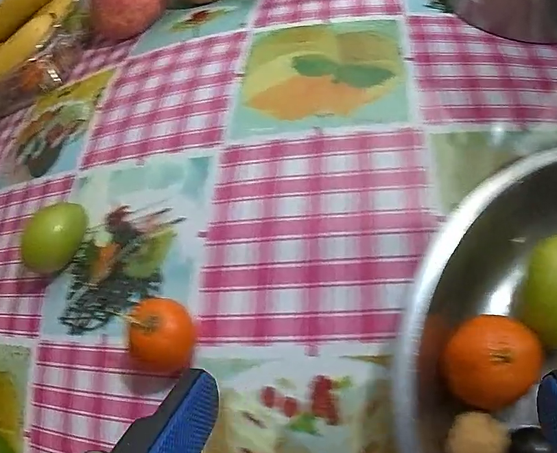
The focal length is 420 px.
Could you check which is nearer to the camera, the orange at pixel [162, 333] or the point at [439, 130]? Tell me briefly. The orange at pixel [162, 333], it seems.
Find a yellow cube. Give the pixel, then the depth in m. I can't tell, because I don't see any yellow cube.
